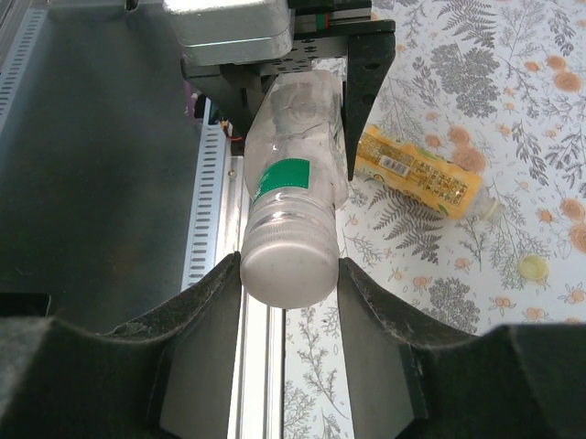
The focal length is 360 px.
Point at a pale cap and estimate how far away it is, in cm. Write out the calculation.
Pixel: (532, 267)
Endpoints: (518, 270), (547, 265)
Apparent size = √((547 − 518)² + (270 − 265)²) = 29 px
Real size ≈ 3.5 cm
Distance from the camera = focal length × real size / apparent size = 360 × 3.5 / 29 = 43.4 cm
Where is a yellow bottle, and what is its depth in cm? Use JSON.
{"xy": [417, 174], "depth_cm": 43.6}
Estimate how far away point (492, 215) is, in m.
0.468
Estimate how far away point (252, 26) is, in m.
0.120
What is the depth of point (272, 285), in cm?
14.7
